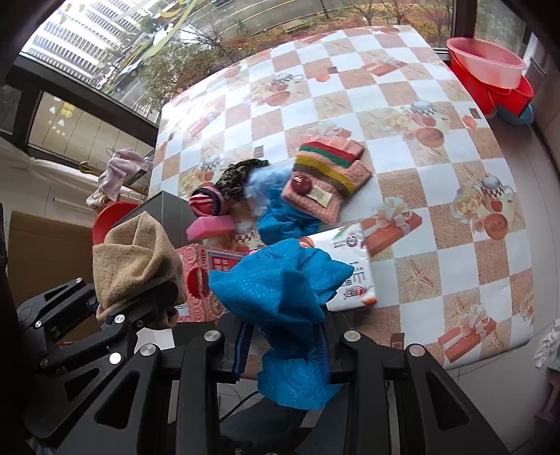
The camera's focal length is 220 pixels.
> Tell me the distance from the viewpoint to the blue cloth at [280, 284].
8.3 centimeters.
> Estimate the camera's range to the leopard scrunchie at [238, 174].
31.4 centimeters.
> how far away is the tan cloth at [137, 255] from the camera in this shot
11.4 centimeters.
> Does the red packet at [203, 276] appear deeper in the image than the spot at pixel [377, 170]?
No.
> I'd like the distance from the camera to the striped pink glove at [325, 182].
28.2 centimeters.
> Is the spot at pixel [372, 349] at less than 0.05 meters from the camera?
No.
